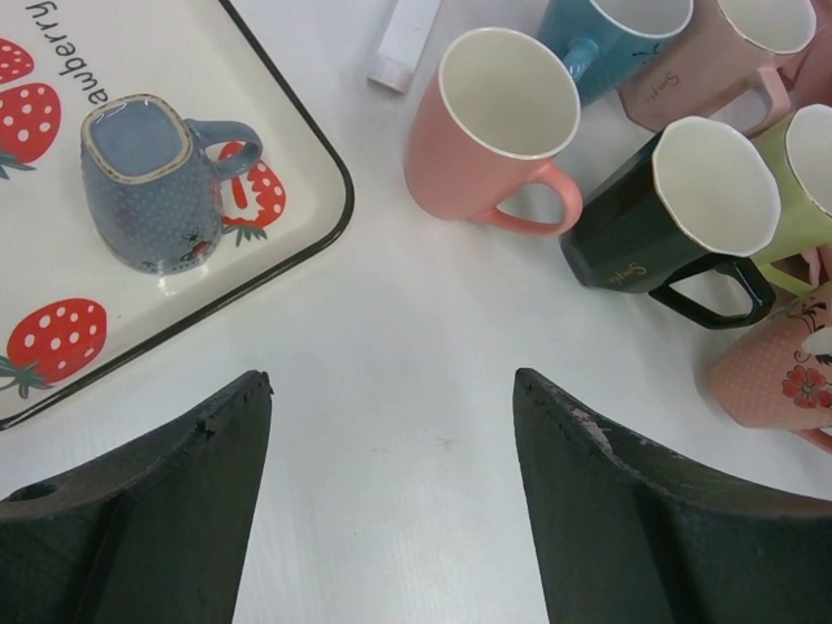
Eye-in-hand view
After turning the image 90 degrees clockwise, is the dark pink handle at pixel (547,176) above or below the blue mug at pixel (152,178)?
Below
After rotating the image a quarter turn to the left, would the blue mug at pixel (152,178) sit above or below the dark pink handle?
Below
